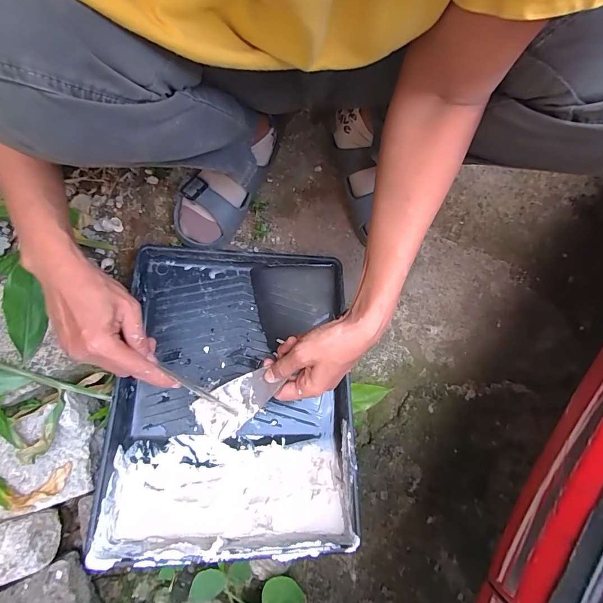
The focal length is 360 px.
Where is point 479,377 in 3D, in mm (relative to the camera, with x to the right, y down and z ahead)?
(254, 108, 529)

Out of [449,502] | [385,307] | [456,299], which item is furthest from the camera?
[456,299]

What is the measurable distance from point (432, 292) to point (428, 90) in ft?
1.082

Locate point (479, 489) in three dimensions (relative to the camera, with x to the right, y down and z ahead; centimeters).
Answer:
(22.9, 24.2, 48.3)

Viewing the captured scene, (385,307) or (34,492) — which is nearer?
(385,307)

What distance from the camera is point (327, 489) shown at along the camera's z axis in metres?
0.460

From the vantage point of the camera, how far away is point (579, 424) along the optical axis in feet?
0.830

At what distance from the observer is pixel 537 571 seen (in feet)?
0.727

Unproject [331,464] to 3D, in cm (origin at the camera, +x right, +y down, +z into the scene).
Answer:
(3.8, 20.4, 46.5)

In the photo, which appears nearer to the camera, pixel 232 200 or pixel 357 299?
pixel 357 299

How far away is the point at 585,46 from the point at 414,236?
0.159 meters

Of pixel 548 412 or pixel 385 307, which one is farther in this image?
pixel 548 412

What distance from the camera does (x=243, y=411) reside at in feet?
1.259

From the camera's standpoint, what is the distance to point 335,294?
51.3 cm

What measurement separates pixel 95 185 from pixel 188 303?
9.90 inches

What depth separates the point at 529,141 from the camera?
28.0cm

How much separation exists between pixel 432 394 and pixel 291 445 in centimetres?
20.7

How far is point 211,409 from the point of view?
380 mm

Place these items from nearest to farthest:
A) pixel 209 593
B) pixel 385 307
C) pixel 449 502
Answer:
1. pixel 385 307
2. pixel 209 593
3. pixel 449 502

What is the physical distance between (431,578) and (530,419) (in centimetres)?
24.4

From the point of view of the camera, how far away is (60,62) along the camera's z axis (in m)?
0.170

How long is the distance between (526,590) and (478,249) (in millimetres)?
458

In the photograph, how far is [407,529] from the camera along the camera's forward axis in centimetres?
47.4
